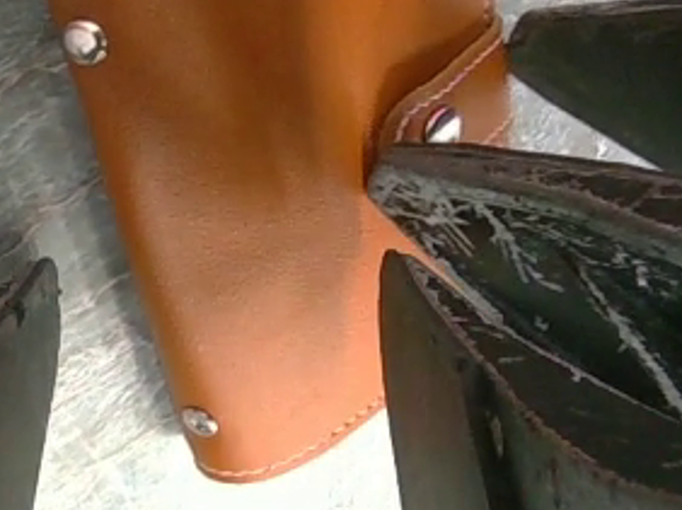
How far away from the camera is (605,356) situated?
0.132 meters

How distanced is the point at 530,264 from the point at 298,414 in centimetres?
6.0

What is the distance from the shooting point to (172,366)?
16.2cm

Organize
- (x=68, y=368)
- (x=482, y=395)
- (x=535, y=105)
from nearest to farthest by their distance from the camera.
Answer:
(x=482, y=395) → (x=68, y=368) → (x=535, y=105)

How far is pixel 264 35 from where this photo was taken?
0.137m

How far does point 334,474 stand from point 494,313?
0.290 feet

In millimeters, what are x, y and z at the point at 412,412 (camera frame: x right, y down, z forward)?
(9, 20, 126)

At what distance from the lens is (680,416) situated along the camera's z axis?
0.127 m

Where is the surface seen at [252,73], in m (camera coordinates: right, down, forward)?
(-0.013, -0.027, 0.138)

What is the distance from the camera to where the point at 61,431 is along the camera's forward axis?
163mm

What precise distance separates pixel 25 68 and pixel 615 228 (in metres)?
0.084

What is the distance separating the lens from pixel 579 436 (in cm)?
8.5

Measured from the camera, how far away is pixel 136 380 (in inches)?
6.72

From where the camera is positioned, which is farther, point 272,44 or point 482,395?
point 272,44

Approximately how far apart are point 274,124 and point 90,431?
6.6 cm

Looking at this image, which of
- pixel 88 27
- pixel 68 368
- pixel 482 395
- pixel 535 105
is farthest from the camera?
pixel 535 105

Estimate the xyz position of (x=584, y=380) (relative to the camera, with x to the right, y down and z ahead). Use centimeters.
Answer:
(2.4, 1.2, 10.1)

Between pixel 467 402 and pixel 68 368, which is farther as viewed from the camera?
pixel 68 368

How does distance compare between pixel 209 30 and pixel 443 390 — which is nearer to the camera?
pixel 443 390

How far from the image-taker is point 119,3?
0.404 ft

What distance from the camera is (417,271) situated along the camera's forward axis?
0.460 feet

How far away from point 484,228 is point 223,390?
54 millimetres
